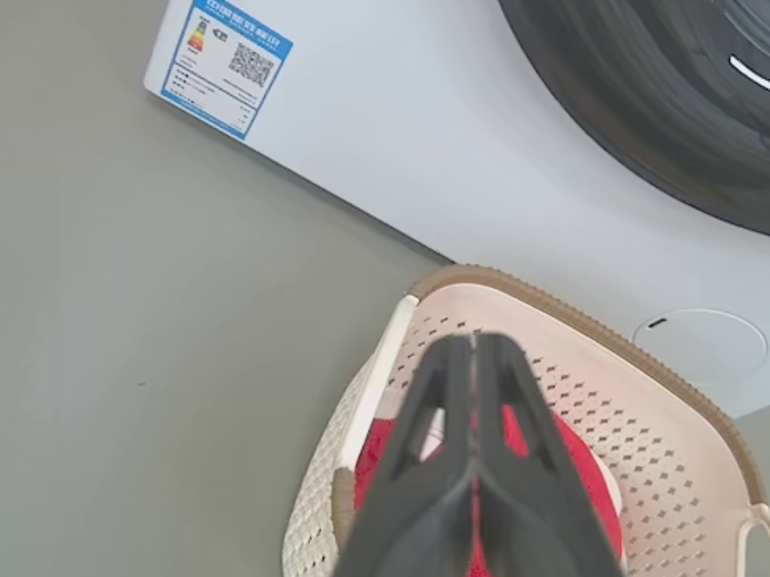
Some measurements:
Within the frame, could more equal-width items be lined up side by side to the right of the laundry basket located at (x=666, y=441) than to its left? No.
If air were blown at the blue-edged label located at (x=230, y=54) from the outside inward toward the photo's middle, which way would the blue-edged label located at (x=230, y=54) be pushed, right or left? Right.
